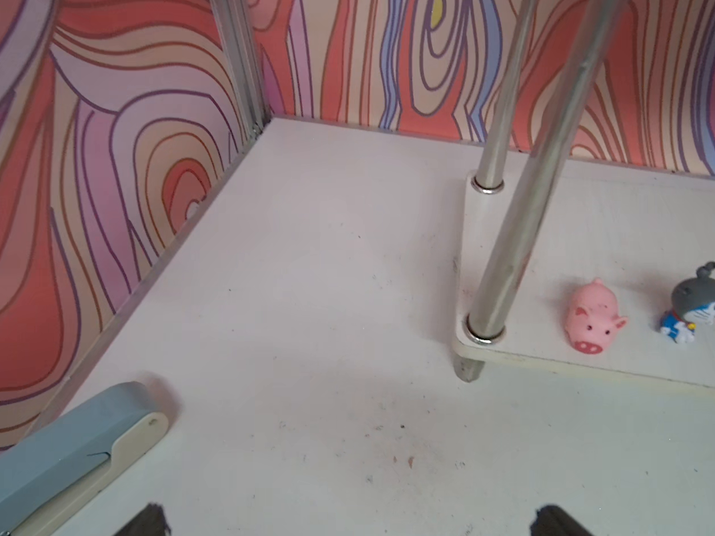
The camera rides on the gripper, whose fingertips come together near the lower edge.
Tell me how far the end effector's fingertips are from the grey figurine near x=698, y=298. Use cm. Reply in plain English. The grey figurine near x=698, y=298 lies roughly 27.8cm from the fingertips.
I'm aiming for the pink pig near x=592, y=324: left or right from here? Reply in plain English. Horizontally, the pink pig near x=592, y=324 is offset from the gripper to the right.
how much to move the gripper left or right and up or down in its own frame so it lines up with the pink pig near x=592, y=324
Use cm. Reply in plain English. In gripper coordinates, pointing the fingers straight at the pink pig near x=592, y=324 calls for a shift of 16.5cm right and 3.7cm down.
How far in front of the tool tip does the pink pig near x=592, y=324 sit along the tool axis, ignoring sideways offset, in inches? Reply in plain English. In the pointing direction, the distance still to close between the jaws and the pink pig near x=592, y=324 is 6.5in.
